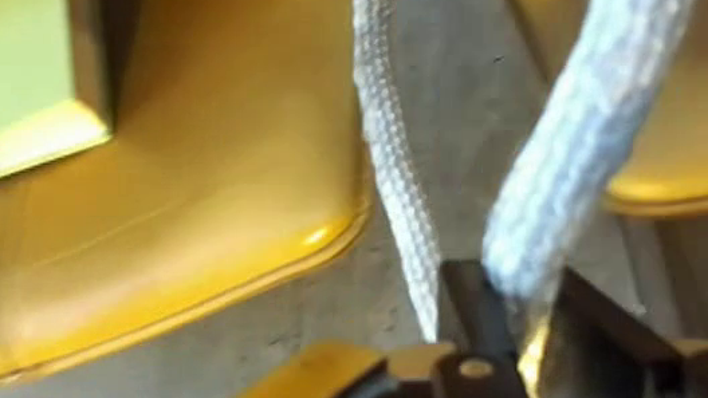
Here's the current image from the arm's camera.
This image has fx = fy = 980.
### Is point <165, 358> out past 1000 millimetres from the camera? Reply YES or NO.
NO

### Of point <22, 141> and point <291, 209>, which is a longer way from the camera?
point <22, 141>

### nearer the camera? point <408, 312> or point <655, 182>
point <655, 182>

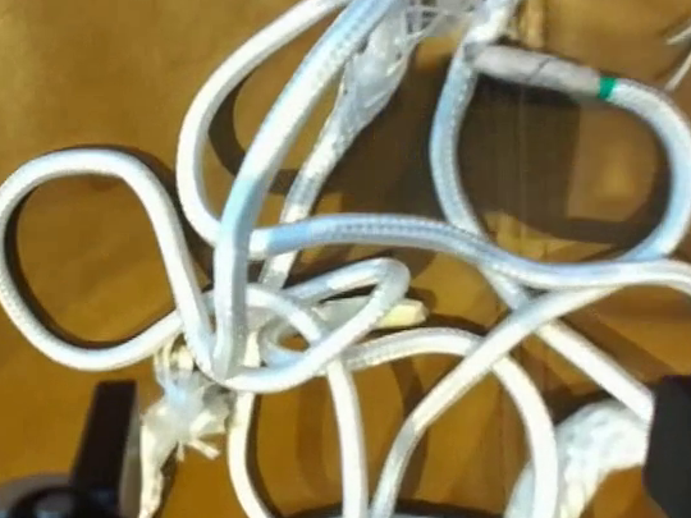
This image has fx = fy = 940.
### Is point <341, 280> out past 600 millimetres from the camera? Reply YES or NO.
NO

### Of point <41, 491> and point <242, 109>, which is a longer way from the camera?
point <242, 109>

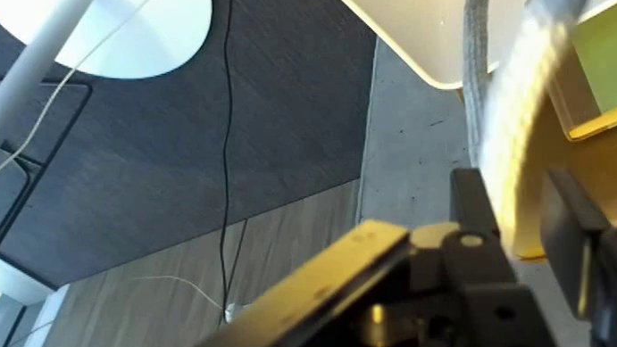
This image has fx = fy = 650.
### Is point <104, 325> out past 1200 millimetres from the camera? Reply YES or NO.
YES

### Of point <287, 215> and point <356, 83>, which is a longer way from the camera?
point <287, 215>

